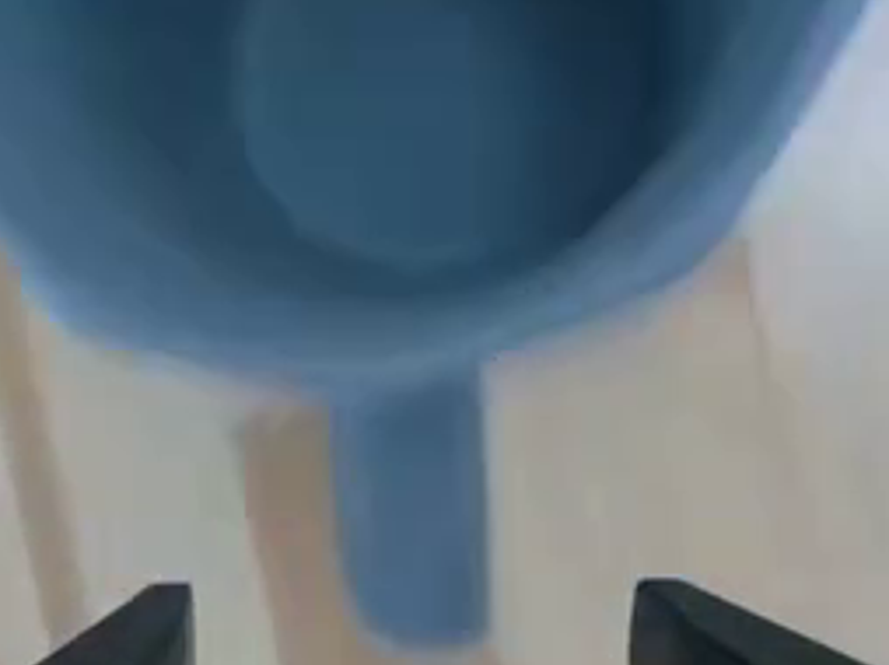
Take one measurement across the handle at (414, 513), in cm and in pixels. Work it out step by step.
Physical span ≈ 2.5 cm
Opposite edges: (338, 516), (485, 512)
Span in the image = √((485 - 338)² + (516 - 512)²) = 147 px
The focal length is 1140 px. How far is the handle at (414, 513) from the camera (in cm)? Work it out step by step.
Distance from the camera = focal length · physical span / span in the image = 1140 · 2.5 / 147 = 19.4 cm
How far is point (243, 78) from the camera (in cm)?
18.8
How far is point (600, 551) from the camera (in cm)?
18.7
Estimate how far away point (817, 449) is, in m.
0.178
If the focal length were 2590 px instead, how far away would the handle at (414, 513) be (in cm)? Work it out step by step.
Distance from the camera = focal length · physical span / span in the image = 2590 · 2.5 / 147 = 44.0 cm
